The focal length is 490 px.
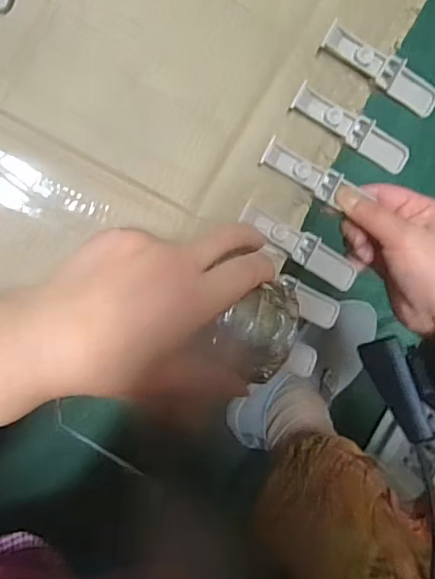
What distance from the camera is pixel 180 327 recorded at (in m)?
0.243

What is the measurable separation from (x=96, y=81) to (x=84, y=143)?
4.1 cm

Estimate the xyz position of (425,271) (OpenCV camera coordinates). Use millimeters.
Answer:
(132, -13, 328)

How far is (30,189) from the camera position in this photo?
30.5cm

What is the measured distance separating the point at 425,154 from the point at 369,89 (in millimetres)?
395

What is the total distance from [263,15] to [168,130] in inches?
3.93

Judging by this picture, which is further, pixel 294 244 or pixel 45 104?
pixel 294 244

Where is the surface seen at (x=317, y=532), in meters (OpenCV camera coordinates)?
(0.075, 0.185, 0.409)

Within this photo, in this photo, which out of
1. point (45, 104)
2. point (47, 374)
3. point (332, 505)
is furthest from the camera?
point (332, 505)

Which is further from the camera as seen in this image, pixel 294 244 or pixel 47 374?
pixel 294 244

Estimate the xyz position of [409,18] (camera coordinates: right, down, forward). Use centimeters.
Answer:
(13.3, -18.9, 33.6)

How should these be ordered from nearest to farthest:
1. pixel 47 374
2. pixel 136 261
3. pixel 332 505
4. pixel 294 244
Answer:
pixel 47 374 → pixel 136 261 → pixel 294 244 → pixel 332 505

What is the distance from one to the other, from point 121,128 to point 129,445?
0.482m

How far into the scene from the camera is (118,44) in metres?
0.299

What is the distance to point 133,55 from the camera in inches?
11.90

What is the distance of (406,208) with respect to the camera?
353 mm

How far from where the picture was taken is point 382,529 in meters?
0.374

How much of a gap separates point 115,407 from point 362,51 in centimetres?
51.5

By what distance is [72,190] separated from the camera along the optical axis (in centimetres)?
31.1

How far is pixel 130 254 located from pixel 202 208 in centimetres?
9.6

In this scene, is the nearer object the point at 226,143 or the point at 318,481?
the point at 226,143

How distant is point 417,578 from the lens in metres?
0.331

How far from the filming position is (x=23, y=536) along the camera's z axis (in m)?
0.448
